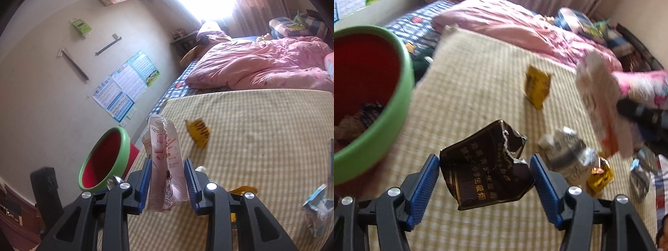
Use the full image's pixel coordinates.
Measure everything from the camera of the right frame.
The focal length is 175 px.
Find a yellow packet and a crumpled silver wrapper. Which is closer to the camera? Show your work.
Yellow packet: at (537, 88), depth ≈ 25.8 cm
Crumpled silver wrapper: at (565, 153), depth ≈ 18.7 cm
Depths: 18.7 < 25.8
Answer: crumpled silver wrapper
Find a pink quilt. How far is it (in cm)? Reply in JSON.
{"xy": [500, 17], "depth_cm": 97.0}
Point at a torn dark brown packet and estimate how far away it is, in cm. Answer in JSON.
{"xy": [486, 176], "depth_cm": 10.1}
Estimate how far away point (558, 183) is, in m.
0.079
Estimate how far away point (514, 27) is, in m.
0.888
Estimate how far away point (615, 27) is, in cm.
169.9
